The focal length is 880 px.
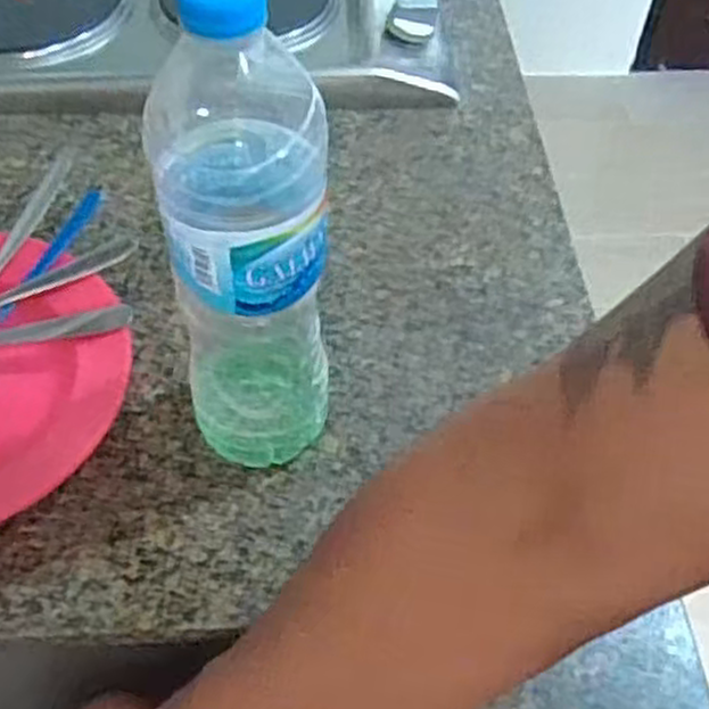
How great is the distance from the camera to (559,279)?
1.981 feet

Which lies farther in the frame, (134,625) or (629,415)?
(134,625)

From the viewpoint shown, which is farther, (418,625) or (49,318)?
(49,318)

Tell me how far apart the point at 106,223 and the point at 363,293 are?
0.616 feet

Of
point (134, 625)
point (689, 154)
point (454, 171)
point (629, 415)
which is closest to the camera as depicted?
point (629, 415)

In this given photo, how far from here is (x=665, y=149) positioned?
203.8 cm

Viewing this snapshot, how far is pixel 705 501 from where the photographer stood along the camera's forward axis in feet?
0.854

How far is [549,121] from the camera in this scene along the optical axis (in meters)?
2.087

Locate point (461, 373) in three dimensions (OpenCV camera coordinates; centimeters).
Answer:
(6.6, 1.2, 54.9)

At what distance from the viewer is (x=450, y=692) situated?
359 mm

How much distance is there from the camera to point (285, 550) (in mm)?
471

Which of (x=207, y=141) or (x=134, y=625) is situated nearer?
(x=207, y=141)

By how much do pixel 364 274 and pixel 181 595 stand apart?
250 mm

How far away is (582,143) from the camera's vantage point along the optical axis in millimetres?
2064

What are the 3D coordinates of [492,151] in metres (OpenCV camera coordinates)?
(0.106, -0.156, 0.682)

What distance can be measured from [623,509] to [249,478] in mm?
263

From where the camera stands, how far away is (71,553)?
18.21 inches

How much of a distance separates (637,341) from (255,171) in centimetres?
16.3

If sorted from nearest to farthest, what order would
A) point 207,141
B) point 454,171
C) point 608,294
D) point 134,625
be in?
point 207,141
point 134,625
point 454,171
point 608,294

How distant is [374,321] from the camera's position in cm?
57.4

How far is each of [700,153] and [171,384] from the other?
181.5cm

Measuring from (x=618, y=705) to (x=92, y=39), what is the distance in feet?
2.048

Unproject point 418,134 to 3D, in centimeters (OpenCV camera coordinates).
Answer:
(5.0, -17.2, 69.3)
